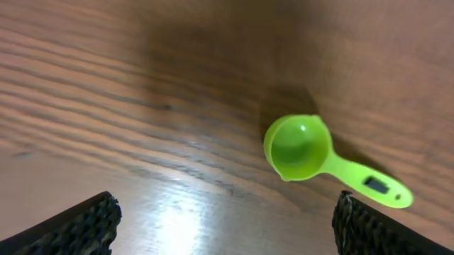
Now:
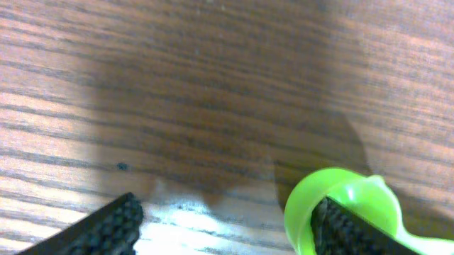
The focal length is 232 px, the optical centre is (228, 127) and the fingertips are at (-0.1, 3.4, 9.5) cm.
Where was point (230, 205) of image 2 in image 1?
[232, 137]
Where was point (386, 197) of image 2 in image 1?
[321, 130]
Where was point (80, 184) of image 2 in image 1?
[141, 116]
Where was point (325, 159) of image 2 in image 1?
[291, 112]
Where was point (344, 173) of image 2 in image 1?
[297, 115]
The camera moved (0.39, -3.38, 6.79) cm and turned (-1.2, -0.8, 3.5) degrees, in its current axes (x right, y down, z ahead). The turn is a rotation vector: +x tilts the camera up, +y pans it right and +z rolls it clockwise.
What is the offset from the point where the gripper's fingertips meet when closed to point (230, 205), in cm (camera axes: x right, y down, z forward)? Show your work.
In image 1: (232, 137)
Lens distortion: small
Without the rotation = (232, 137) rotated by (1.2, 0.8, -3.5) degrees = (236, 132)
Shift in y = 132 - 205 = -73 px
Pixels from centre = 132 - 127 = 5 px
Depth = (focal length * move down - pixels from centre * move ahead) / shift = (232 * (-3.38) - 5 * 6.79) / (-73) = (-784.16 - 33.95) / (-73) = -818.11 / (-73) = 11.2 cm
Right of the camera = (x - centre x) * depth / focal length = (230 - 228) * 11.2 / 232 = 0.1 cm
Down from the camera = (y - centre y) * depth / focal length = (205 - 127) * 11.2 / 232 = 3.8 cm
Offset = (right, down, depth) - fingertips = (0.1, 3.8, 11.2) - (-0.1, 3.4, 9.5) = (0.2, 0.4, 1.7) cm
If I closed now, would that point be between the fingertips? maybe
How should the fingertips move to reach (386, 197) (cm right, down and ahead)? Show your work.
In image 1: (321, 130)
Lens distortion: small
Without the rotation = (321, 130) rotated by (1.2, 0.8, -3.5) degrees = (325, 119)
Shift in y = 119 - 197 = -78 px
Pixels from centre = 119 - 127 = -8 px
Depth = (focal length * move down - pixels from centre * move ahead) / shift = (232 * (-3.38) - (-8) * 6.79) / (-78) = (-784.16 - (-54.32)) / (-78) = -729.84 / (-78) = 9.4 cm
Right of the camera = (x - centre x) * depth / focal length = (386 - 228) * 9.4 / 232 = 6.4 cm
Down from the camera = (y - centre y) * depth / focal length = (197 - 127) * 9.4 / 232 = 2.8 cm
Offset = (right, down, depth) - fingertips = (6.4, 2.8, 9.4) - (-0.1, 3.4, 9.5) = (6.5, -0.6, -0.1) cm
If I closed now, would that point be between the fingertips? no
